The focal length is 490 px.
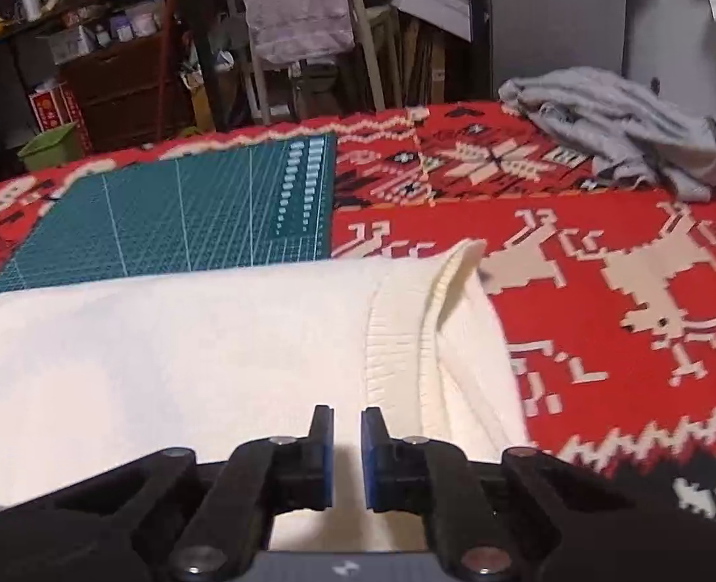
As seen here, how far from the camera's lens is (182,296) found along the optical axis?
25.8 centimetres

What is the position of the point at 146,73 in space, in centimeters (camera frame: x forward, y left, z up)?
(156.7, 77.9, 81.2)

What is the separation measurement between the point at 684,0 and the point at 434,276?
4.977 feet

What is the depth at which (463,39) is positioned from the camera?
1.508 meters

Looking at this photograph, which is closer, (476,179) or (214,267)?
(214,267)

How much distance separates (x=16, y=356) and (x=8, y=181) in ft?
1.470

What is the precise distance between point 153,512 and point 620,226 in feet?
1.030

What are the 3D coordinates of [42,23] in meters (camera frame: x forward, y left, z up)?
(1.412, 1.235, 1.069)

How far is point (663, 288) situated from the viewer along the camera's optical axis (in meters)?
0.238

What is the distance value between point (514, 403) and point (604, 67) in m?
1.682

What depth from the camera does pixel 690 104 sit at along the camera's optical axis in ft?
3.890

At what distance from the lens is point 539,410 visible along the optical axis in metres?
0.195

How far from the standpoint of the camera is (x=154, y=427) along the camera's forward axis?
0.192m

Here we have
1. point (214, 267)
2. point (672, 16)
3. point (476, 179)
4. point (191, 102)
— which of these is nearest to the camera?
point (214, 267)

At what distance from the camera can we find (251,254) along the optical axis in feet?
1.020

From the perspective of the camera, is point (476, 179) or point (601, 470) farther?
point (476, 179)

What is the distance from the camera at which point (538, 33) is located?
1353 mm

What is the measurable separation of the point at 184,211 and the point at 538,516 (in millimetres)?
362

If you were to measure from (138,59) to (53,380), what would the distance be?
1.717 m

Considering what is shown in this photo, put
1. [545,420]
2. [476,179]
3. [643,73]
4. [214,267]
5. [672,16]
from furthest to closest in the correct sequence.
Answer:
[643,73] > [672,16] > [476,179] > [214,267] > [545,420]

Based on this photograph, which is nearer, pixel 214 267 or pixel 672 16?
pixel 214 267

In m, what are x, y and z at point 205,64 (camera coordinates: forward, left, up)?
(1.463, 0.506, 0.764)

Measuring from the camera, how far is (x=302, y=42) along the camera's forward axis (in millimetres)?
1103
